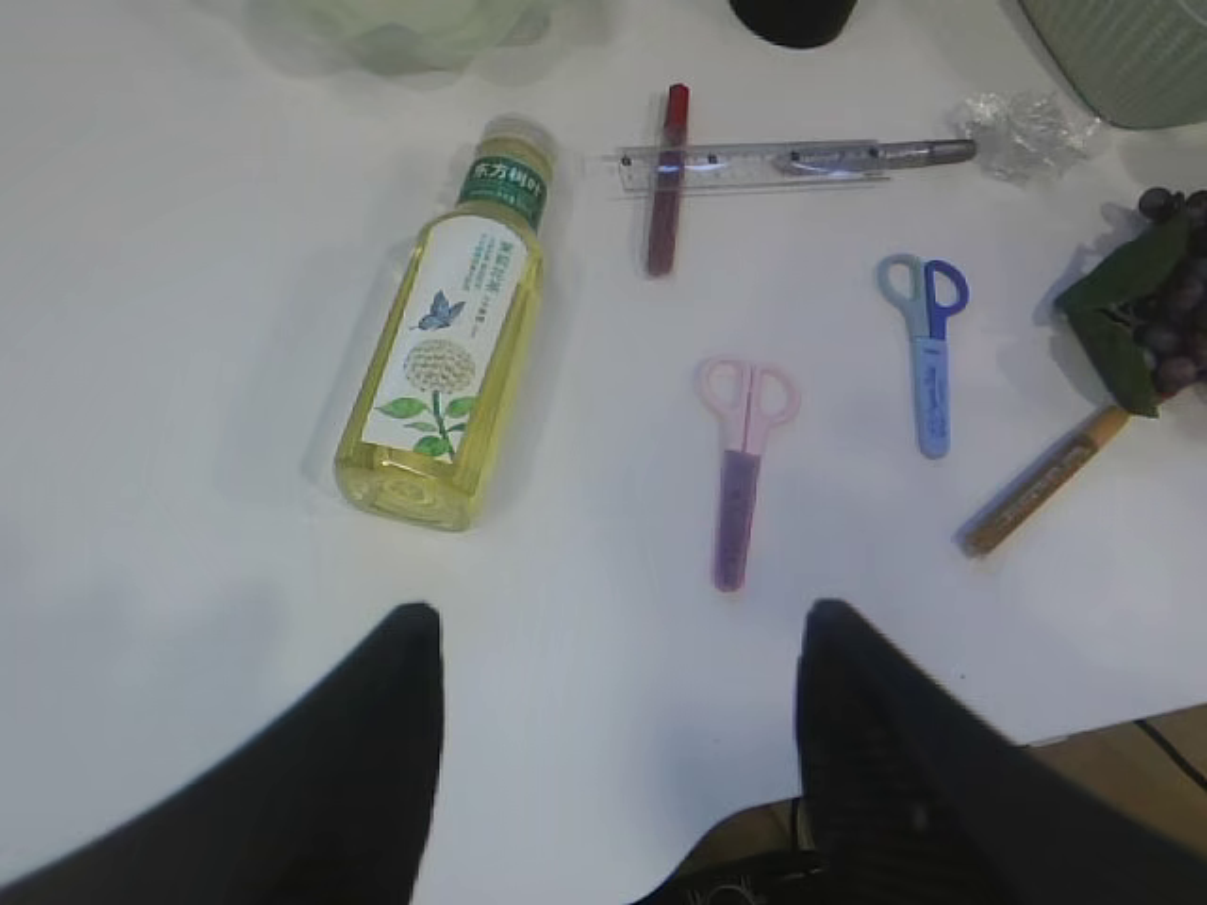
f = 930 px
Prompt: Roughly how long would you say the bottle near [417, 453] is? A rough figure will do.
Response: 8 inches

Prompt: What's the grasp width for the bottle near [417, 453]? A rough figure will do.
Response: 2 inches

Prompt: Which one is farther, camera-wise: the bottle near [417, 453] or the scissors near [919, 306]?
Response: the scissors

